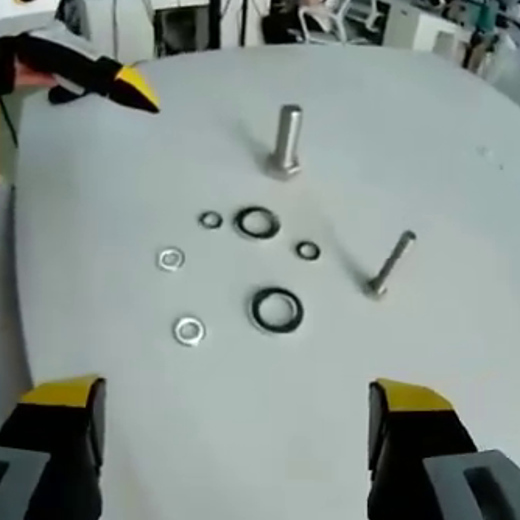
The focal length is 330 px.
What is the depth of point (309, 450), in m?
0.148
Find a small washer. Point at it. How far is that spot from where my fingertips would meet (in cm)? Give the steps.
Where the fingertips would meet: at (233, 390), depth ≈ 12.5 cm
Small washer: at (243, 214), depth ≈ 26.4 cm
Forward = object depth − fingertip depth = 26.4 − 12.5 = 13.9 cm
Right of the fingertips ≈ 1.2 cm
Down from the fingertips ≈ -8.2 cm
Distance = √(forward² + right² + down²) = √(13.9² + 1.2² + (-8.2)²) = 16.2 cm
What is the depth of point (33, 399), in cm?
8.1
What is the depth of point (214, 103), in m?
0.399
